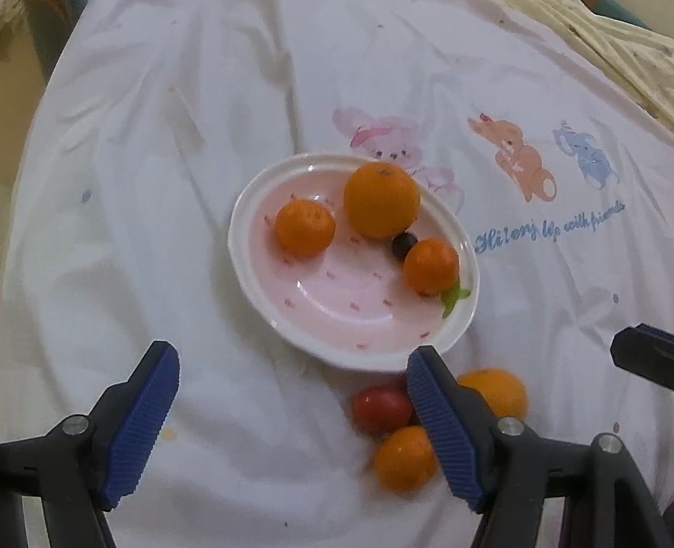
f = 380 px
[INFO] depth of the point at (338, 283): 29 cm.
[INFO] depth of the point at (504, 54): 56 cm.
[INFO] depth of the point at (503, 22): 66 cm.
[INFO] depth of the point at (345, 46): 45 cm.
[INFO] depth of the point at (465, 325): 26 cm.
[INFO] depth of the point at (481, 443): 7 cm.
